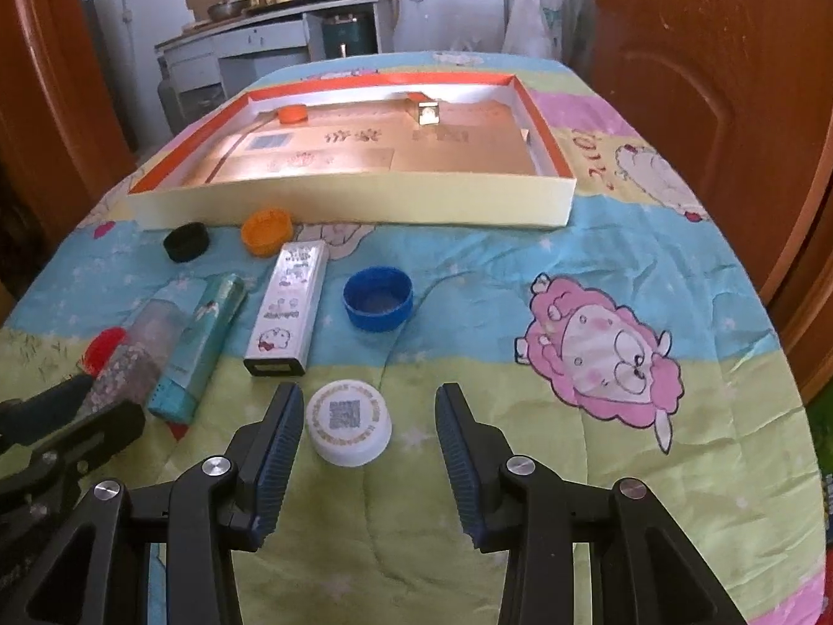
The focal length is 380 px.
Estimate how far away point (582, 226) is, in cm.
19.9
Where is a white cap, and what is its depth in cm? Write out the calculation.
Location: (349, 426)
Endpoints: (309, 436), (387, 409)
Span in the image = √((387 − 309)² + (436 − 409)²) = 83 px
True span ≈ 2.8 cm
Distance = focal length × true span ÷ span in the image = 380 × 2.8 ÷ 83 = 12.8 cm
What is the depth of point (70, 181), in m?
0.28
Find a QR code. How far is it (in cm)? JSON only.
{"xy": [263, 141], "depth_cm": 31.5}
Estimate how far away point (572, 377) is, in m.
0.14
